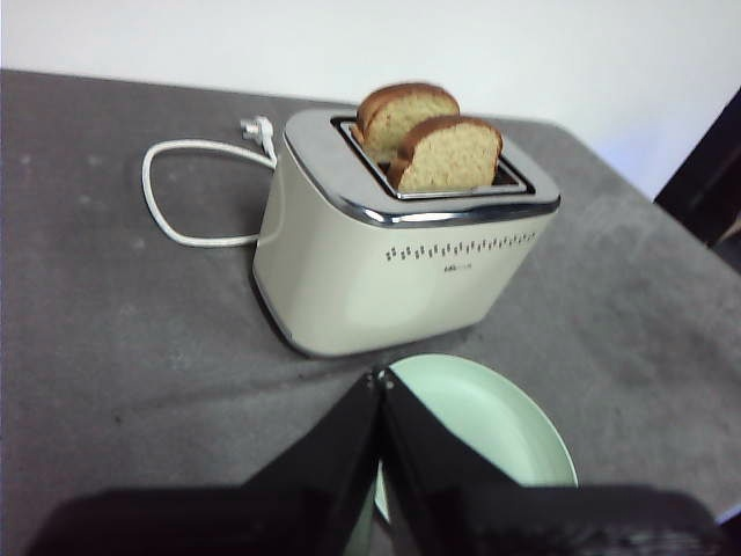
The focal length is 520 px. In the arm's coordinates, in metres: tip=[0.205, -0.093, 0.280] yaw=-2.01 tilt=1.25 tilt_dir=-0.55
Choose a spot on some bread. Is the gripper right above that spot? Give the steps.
Bread: at (448, 153)
Where the gripper would land: below the image
Offset right in the image ≈ 0.083 m
Offset up in the image ≈ 0.306 m
Image right, in the arm's axes = (cos(yaw), sin(yaw)) = (cos(-2.01), sin(-2.01)) = (-0.425, -0.905)
Image up, in the arm's axes = (-sin(yaw), cos(yaw)) = (0.905, -0.425)
Move = offset right × image right + offset up × image up = 0.083 × (-0.425, -0.905) + 0.306 × (0.905, -0.425) = (0.242, -0.205) m
Goal = tip + move = (0.205, -0.093) + (0.242, -0.205) = (0.447, -0.298) m
Length of the move = √(0.242² + (-0.205)²) = 0.317 m
Lined up (within 0.02 m)? 0.317 ≥ 0.02, so no
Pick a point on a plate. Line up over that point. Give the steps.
Plate: at (482, 408)
Where the gripper would land: below the image
Offset right in the image ≈ 0.188 m
Offset up in the image ≈ 0.218 m
Image right, in the arm's axes = (cos(yaw), sin(yaw)) = (cos(-2.01), sin(-2.01)) = (-0.425, -0.905)
Image up, in the arm's axes = (-sin(yaw), cos(yaw)) = (0.905, -0.425)
Move = offset right × image right + offset up × image up = 0.188 × (-0.425, -0.905) + 0.218 × (0.905, -0.425) = (0.117, -0.263) m
Goal = tip + move = (0.205, -0.093) + (0.117, -0.263) = (0.322, -0.356) m
Length of the move = √(0.117² + (-0.263)²) = 0.288 m
Already lined up (within 0.02 m)? 0.288 ≥ 0.02, so no
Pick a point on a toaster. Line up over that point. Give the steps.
Toaster: at (364, 266)
Where the gripper would land: below the image
Offset right in the image ≈ 0.035 m
Offset up in the image ≈ 0.227 m
Image right, in the arm's axes = (cos(yaw), sin(yaw)) = (cos(-2.01), sin(-2.01)) = (-0.425, -0.905)
Image up, in the arm's axes = (-sin(yaw), cos(yaw)) = (0.905, -0.425)
Move = offset right × image right + offset up × image up = 0.035 × (-0.425, -0.905) + 0.227 × (0.905, -0.425) = (0.191, -0.128) m
Goal = tip + move = (0.205, -0.093) + (0.191, -0.128) = (0.396, -0.221) m
Length of the move = √(0.191² + (-0.128)²) = 0.230 m
Already lined up (within 0.02 m)? 0.230 ≥ 0.02, so no
